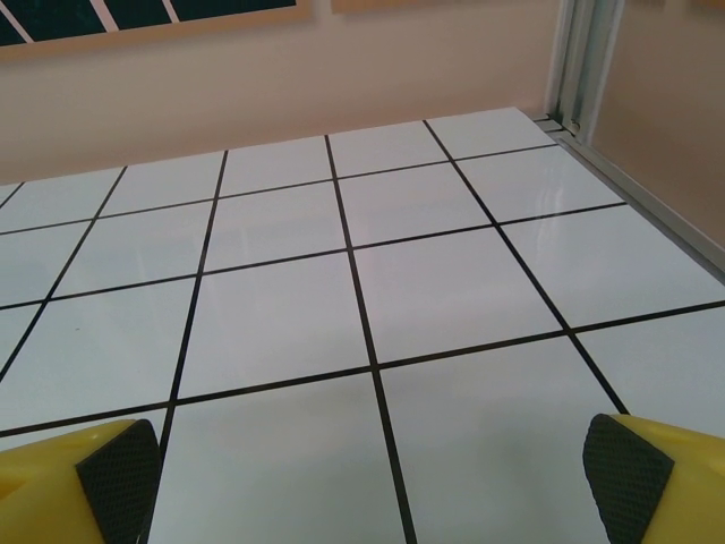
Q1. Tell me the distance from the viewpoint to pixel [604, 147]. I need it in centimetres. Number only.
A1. 45.1

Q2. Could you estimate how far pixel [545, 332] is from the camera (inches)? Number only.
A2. 9.0

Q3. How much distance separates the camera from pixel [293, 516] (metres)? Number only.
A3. 0.171

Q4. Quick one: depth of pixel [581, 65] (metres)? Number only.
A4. 0.441

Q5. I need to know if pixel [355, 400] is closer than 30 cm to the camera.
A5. yep

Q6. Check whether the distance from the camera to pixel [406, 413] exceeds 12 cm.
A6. yep

